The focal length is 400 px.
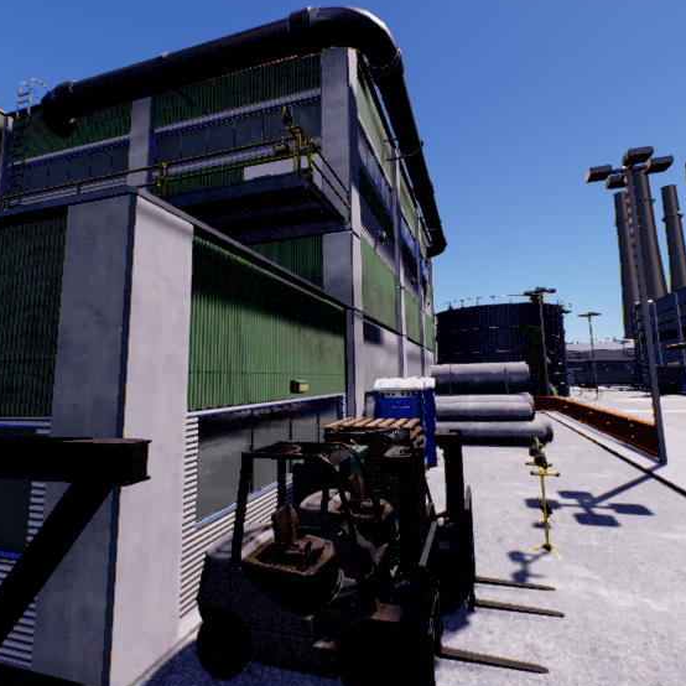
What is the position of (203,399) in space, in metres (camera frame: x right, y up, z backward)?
(-1.94, -0.78, -5.71)

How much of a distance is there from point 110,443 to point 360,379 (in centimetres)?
901

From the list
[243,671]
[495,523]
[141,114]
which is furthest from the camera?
[141,114]

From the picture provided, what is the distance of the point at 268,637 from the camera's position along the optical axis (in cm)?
415

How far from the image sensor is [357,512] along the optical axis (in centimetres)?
595

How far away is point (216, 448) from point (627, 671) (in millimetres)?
5497

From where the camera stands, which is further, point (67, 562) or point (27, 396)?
point (27, 396)

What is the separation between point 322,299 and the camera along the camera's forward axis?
10.2 metres

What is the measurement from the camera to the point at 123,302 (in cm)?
429

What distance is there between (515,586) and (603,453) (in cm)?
1165

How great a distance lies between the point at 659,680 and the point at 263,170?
47.8ft

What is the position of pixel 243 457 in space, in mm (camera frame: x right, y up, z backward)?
(-1092, -1257, -4512)

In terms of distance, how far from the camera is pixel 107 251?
14.5 ft

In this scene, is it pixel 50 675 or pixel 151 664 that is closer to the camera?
pixel 50 675

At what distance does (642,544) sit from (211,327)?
818 cm

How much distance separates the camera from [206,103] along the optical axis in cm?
1467

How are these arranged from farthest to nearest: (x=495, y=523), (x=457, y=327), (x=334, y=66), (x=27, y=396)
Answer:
(x=457, y=327), (x=334, y=66), (x=495, y=523), (x=27, y=396)

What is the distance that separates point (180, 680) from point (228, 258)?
523cm

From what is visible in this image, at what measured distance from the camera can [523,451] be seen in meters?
15.6

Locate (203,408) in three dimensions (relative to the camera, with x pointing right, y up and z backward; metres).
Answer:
(-1.94, -0.90, -5.70)

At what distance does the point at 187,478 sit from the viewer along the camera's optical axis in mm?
5366

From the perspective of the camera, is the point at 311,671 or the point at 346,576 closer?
the point at 311,671

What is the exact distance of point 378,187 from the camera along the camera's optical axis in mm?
17497
